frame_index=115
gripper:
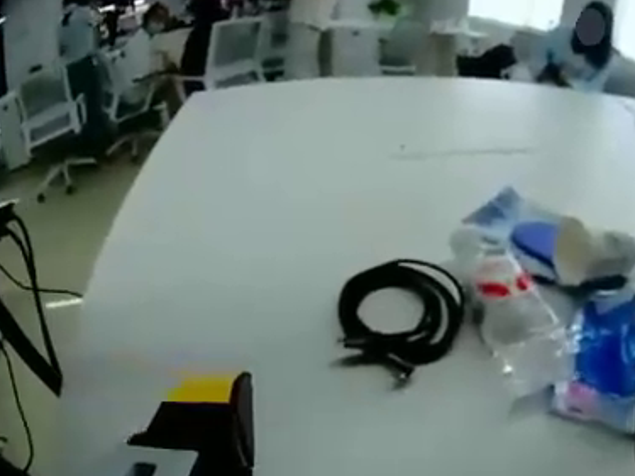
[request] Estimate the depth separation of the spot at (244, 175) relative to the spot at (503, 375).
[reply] 30 centimeters
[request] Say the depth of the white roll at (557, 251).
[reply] 31 centimeters
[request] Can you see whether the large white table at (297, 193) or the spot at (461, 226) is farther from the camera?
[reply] the large white table at (297, 193)
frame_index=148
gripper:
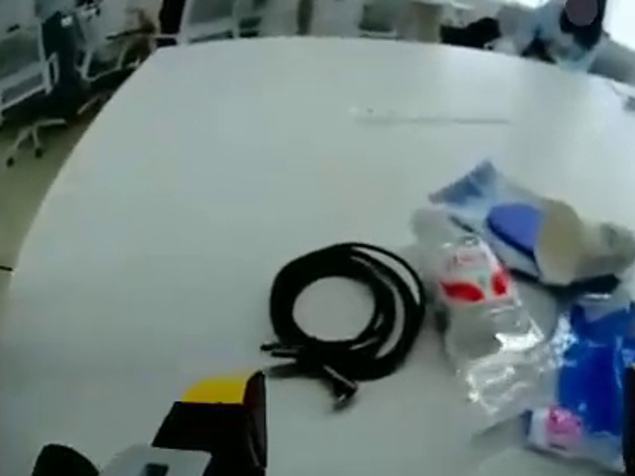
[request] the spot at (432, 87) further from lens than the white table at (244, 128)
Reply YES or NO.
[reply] YES
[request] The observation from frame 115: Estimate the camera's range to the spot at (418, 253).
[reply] 38 centimeters
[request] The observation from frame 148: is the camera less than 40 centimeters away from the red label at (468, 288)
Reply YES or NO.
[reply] YES
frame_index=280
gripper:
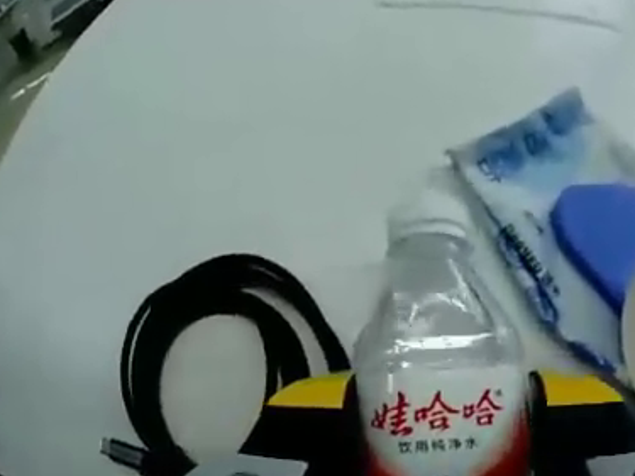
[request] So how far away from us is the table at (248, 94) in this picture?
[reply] 24 centimeters
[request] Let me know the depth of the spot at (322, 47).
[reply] 26 centimeters
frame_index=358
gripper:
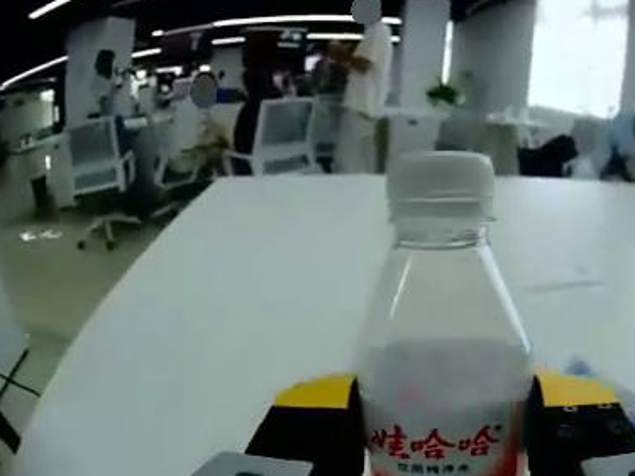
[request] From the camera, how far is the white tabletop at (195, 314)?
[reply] 42 centimeters
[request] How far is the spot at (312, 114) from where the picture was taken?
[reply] 230 centimeters
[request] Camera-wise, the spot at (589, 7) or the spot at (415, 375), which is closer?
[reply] the spot at (415, 375)
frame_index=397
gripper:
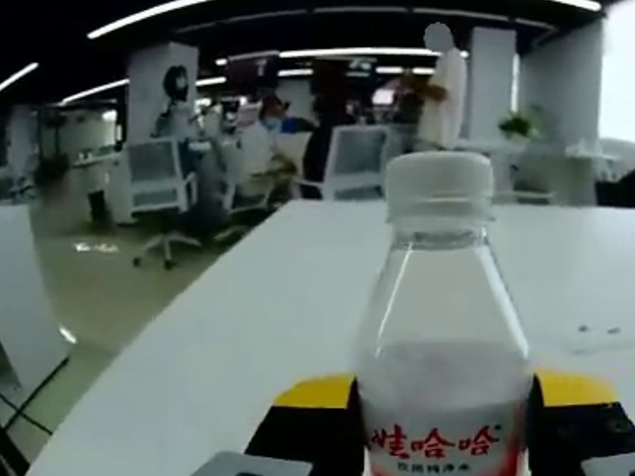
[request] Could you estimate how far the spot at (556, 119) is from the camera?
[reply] 417 centimeters
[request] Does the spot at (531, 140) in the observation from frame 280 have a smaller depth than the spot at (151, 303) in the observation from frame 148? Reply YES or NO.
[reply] YES
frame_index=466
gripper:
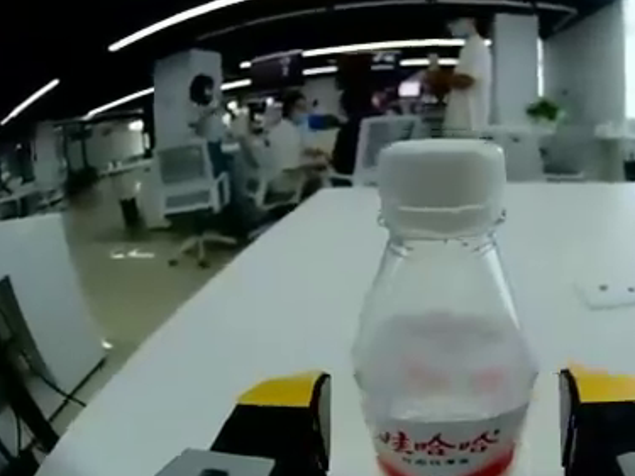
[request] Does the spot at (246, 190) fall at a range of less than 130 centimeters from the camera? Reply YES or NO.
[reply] NO
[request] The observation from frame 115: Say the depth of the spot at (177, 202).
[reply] 50 centimeters
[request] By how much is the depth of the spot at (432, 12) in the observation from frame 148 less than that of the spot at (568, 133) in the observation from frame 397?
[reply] 133 centimeters
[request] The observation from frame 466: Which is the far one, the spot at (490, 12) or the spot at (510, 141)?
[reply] the spot at (490, 12)
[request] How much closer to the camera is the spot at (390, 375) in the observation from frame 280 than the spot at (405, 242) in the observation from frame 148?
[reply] 23 centimeters
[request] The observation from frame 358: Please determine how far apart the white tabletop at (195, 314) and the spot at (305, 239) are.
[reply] 24 centimeters
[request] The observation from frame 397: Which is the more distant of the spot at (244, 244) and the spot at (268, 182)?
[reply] the spot at (268, 182)
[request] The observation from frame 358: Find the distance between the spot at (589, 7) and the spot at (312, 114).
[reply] 301 centimeters
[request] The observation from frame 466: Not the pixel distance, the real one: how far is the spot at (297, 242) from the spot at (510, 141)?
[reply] 259 centimeters
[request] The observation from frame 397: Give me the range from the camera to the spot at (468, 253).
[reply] 9 centimeters
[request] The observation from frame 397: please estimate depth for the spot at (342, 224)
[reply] 70 centimeters
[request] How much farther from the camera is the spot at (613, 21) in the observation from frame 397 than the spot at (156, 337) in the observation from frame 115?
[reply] 219 centimeters
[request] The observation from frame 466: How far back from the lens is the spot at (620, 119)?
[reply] 295 centimeters
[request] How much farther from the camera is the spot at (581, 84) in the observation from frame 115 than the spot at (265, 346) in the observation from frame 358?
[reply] 103 centimeters
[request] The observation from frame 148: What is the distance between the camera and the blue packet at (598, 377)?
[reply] 18 centimeters
